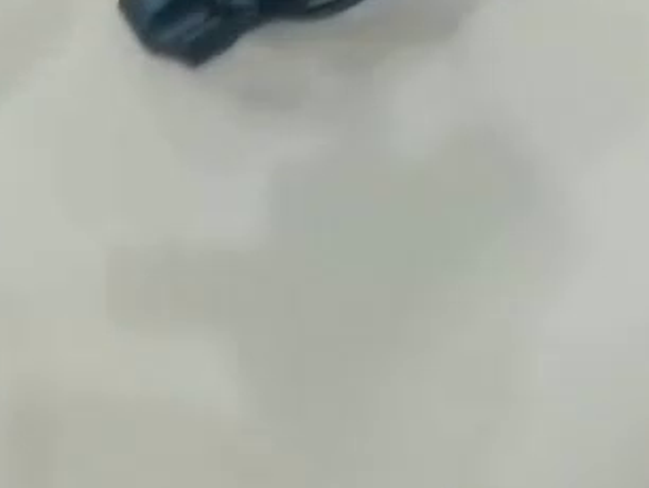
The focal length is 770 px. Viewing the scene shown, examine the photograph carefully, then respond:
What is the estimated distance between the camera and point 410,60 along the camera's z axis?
305 millimetres

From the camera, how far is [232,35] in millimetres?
282

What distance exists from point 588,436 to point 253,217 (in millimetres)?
175

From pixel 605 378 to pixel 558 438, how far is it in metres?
0.033

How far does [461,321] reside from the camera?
0.317 m

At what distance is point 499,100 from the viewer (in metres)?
0.307

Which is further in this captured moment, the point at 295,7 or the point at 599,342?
the point at 599,342

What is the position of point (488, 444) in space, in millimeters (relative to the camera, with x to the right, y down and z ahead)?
(71, 87, 323)

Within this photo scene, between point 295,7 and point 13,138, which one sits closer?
point 295,7

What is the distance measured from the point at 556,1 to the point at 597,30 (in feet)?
0.069

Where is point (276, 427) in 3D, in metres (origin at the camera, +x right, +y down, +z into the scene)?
(-0.020, 0.078, 0.322)

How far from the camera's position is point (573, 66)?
1.001 feet

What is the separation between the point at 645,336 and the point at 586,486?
74 mm

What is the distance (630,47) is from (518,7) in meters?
0.052

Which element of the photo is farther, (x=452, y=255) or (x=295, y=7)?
(x=452, y=255)

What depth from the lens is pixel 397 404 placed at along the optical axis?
0.321 meters

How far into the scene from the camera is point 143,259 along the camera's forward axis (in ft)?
1.031

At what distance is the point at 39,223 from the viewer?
0.313m

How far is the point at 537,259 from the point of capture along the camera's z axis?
0.314 meters

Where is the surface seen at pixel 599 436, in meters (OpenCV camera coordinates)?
(0.123, 0.084, 0.322)

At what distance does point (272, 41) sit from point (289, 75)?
0.051ft
